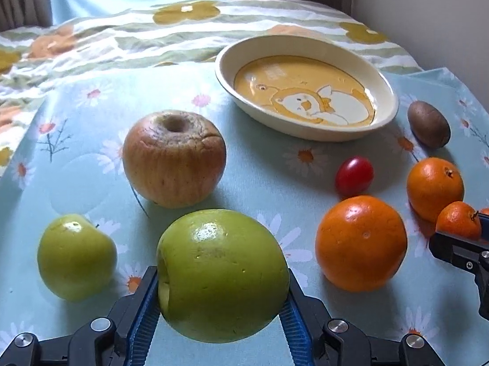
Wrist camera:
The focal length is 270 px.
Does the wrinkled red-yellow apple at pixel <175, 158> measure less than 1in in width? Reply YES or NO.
NO
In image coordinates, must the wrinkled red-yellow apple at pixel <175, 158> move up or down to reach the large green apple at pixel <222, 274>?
Down
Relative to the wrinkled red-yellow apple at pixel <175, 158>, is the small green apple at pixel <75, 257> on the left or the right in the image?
Left
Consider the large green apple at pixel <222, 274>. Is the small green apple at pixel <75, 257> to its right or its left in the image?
Left
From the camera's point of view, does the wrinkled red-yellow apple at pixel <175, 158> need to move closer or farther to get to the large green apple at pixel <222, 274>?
Closer
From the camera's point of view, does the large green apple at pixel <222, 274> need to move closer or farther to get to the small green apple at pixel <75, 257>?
Farther
